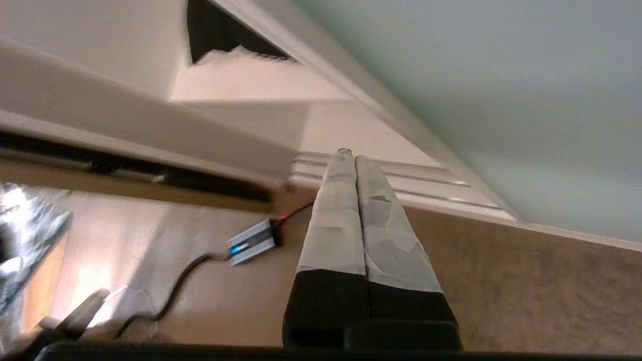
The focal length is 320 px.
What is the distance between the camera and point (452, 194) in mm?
797

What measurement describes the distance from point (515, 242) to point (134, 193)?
933 millimetres

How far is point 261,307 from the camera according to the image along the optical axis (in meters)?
1.16

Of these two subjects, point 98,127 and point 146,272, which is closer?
point 98,127

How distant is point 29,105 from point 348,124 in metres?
0.73

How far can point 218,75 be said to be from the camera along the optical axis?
59.4cm

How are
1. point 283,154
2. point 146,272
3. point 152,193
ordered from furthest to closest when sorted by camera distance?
point 146,272 → point 283,154 → point 152,193

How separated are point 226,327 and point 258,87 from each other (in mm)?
1046

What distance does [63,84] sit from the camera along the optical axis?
554mm

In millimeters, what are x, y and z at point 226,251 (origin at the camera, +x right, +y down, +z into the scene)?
(-393, 284, 1308)

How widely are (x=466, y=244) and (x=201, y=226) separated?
43.12 inches

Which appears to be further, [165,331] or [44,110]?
[165,331]

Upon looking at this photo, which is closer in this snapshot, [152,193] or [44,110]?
[44,110]

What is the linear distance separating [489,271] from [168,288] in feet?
4.47

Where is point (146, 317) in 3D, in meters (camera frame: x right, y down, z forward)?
(-0.862, 0.662, 1.553)

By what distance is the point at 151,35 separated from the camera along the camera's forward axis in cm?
63.5

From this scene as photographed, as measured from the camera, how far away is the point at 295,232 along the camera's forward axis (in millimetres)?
1122

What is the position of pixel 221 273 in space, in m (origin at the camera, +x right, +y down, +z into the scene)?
(-0.412, 0.372, 1.301)

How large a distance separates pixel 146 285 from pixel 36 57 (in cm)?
137.6

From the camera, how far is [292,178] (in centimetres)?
108.0

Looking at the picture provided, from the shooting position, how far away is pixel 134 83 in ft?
2.06

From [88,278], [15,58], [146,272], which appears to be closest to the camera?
[15,58]

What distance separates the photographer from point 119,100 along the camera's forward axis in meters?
0.63
